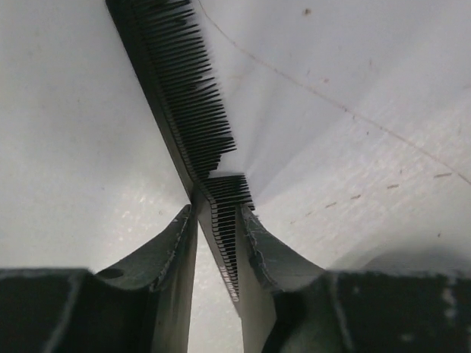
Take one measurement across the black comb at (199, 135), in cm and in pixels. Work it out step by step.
Real size ≈ 2.8 cm
Endpoints: (168, 149), (228, 124)
Size in the image = √((228 - 168)² + (149 - 124)²) = 65 px
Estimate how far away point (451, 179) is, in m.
0.135
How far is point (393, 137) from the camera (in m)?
0.127
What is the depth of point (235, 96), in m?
0.123
